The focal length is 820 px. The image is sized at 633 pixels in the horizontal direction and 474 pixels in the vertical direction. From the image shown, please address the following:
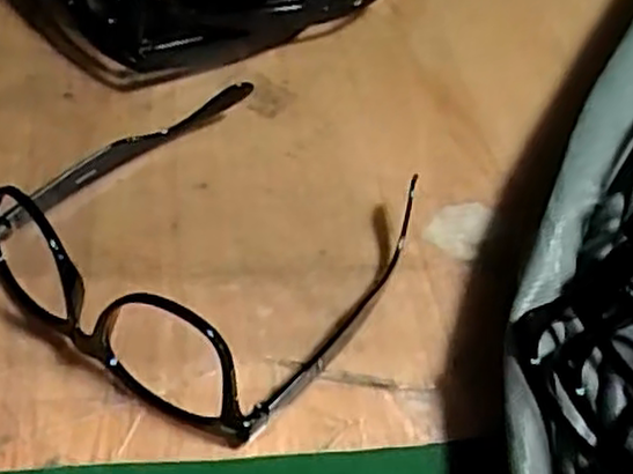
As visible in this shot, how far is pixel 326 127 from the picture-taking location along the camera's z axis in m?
0.433

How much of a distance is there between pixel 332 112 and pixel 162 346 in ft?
0.557

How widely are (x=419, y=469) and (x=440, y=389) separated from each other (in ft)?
0.125

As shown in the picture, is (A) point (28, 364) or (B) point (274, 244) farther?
(B) point (274, 244)

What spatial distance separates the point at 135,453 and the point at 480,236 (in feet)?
0.618

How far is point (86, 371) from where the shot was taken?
0.322 m

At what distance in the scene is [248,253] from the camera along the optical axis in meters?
0.368

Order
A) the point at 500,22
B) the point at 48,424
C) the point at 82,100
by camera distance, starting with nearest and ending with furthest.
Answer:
the point at 48,424, the point at 82,100, the point at 500,22

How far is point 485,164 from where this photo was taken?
427mm

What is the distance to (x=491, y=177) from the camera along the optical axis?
42.2 centimetres

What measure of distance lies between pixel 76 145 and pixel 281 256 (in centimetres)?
12.3

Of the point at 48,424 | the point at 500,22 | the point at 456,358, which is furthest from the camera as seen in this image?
the point at 500,22

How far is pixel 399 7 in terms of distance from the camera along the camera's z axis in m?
0.547

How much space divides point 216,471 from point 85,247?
4.71 inches

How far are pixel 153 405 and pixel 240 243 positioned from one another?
0.295 feet

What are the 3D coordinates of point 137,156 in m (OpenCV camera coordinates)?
(-0.088, -0.040, 0.405)

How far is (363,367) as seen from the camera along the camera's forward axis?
0.336 m

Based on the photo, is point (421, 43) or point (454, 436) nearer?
point (454, 436)

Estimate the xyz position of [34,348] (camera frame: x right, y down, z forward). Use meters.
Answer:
(-0.112, 0.044, 0.327)

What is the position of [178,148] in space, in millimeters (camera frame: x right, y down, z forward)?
(-70, -45, 418)

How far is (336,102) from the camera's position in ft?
1.464

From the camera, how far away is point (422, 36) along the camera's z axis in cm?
52.5

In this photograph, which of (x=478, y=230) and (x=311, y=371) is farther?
(x=478, y=230)
